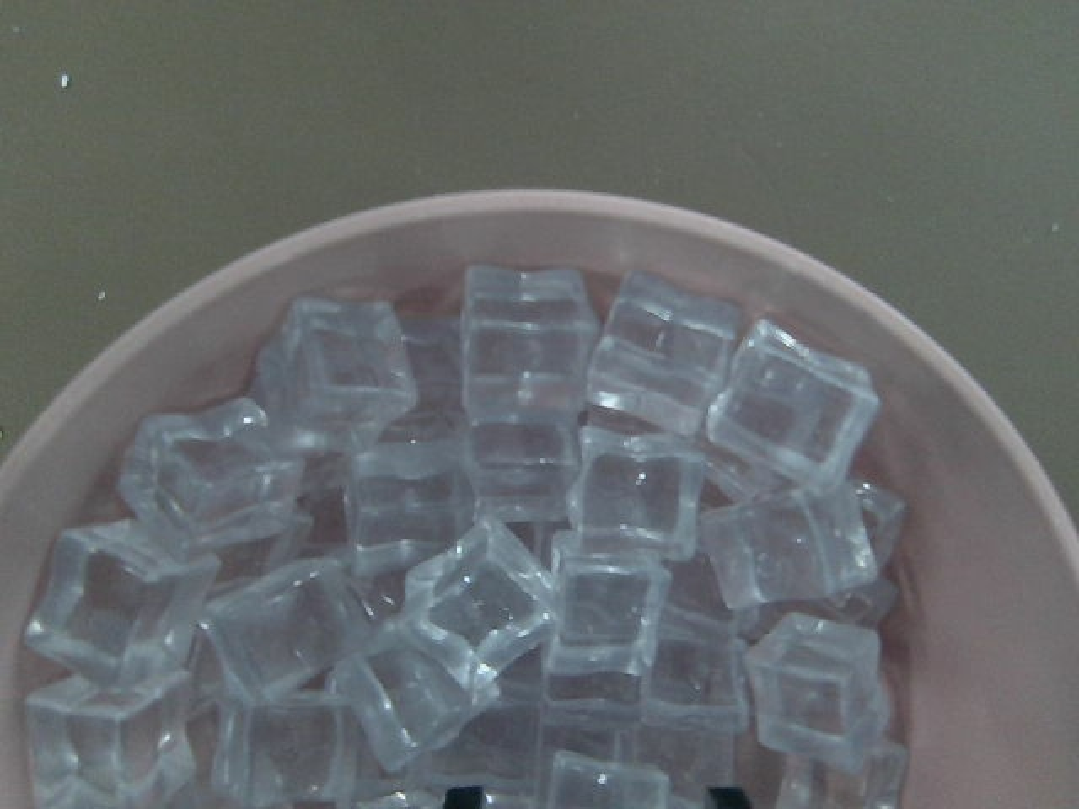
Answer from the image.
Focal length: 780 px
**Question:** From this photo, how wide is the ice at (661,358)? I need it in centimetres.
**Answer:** approx. 2.4 centimeters

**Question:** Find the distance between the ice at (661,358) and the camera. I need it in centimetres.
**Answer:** approx. 14.8 centimeters

